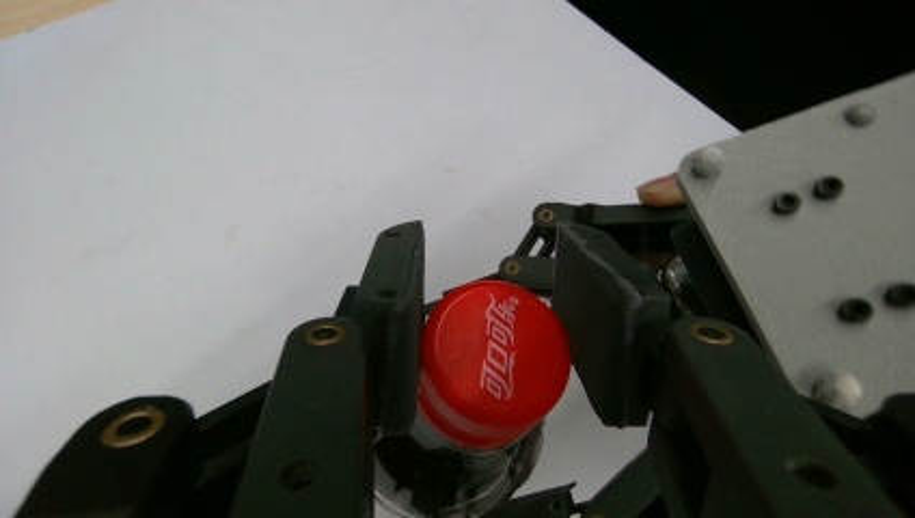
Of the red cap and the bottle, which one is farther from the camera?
The farther one is the bottle.

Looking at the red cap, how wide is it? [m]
About 0.029 meters, judging by the image.

